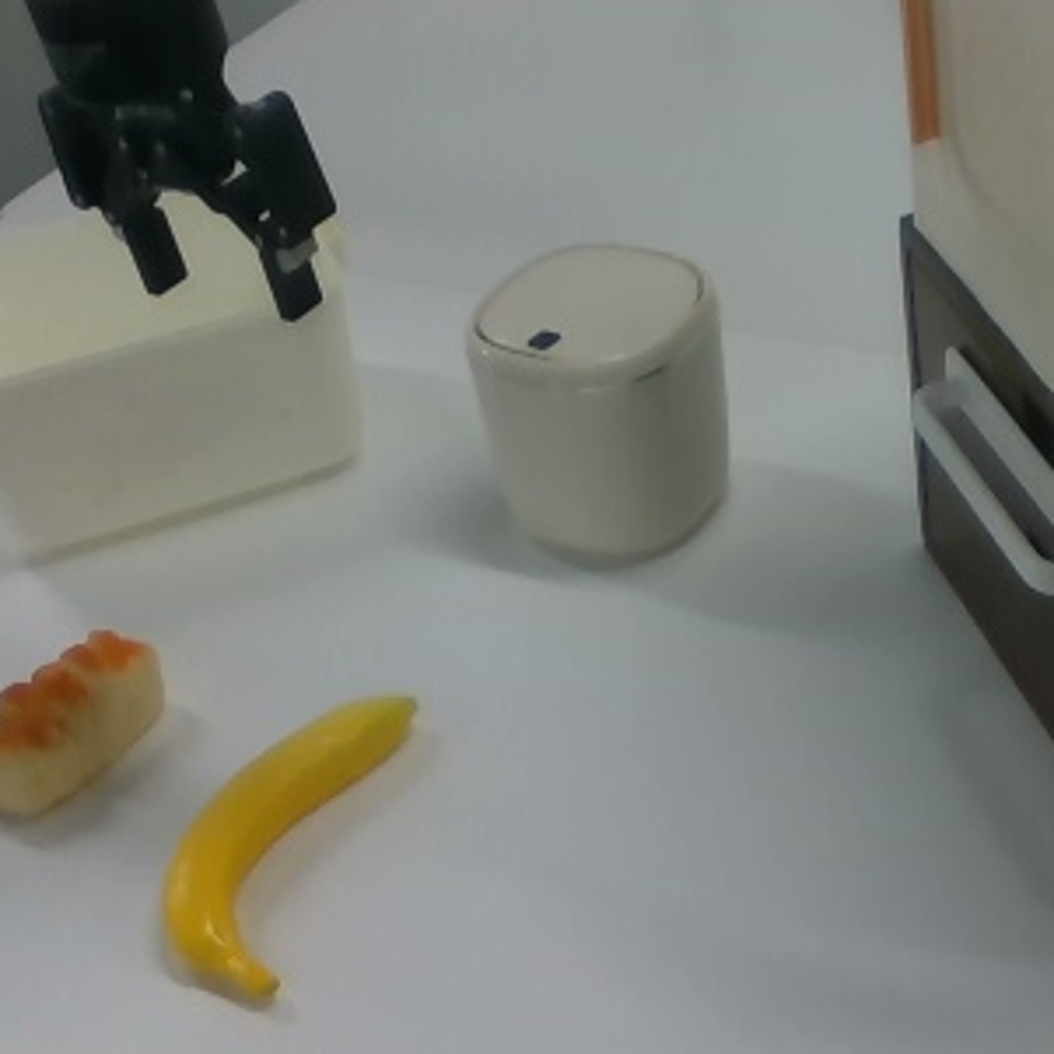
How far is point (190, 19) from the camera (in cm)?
88.6
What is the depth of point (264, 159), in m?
0.89
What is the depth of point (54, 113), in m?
0.95
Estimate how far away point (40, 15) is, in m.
0.88
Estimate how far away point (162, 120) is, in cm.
91.2
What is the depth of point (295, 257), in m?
0.93
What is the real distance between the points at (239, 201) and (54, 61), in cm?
9.5
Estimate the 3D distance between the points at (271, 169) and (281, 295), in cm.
6.7
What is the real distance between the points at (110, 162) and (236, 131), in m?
0.09
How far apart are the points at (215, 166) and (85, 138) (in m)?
0.09
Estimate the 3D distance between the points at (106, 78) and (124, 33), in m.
0.02
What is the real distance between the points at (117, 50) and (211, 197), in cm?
7.5
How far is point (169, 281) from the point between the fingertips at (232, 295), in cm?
4.3
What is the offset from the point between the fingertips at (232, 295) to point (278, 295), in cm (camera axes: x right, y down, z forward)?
2.8, 0.3, -4.2
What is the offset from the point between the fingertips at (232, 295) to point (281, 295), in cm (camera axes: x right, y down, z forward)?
3.0, 0.3, -4.3
